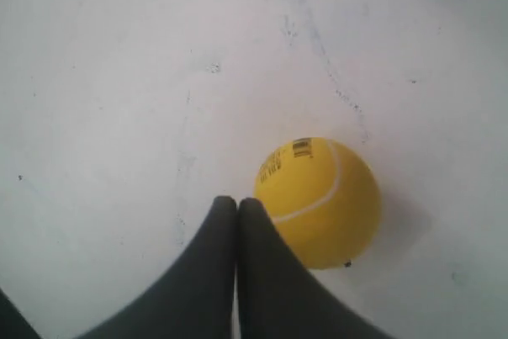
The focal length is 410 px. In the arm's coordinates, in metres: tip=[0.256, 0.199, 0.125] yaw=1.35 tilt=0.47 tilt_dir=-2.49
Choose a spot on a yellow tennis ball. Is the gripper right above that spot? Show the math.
Yellow tennis ball: at (319, 201)
Where the gripper would land: (278, 193)
Error right in the picture ~ 0.016 m
Error up in the picture ~ -0.002 m
Picture right, in the arm's axes = (cos(yaw), sin(yaw)) = (cos(1.35), sin(1.35)) = (0.219, 0.976)
Picture up, in the arm's axes = (-sin(yaw), cos(yaw)) = (-0.976, 0.219)
Move = error right * picture right + error up * picture up = 0.016 * (0.219, 0.976) + (-0.002) * (-0.976, 0.219) = (0.005, 0.015) m
Target = tip + move = (0.256, 0.199) + (0.005, 0.015) = (0.261, 0.214) m
Distance to move = sqrt(0.005**2 + 0.015**2) = 0.016 m
Lined up (within 0.02 m)? 0.016 < 0.02, so yes
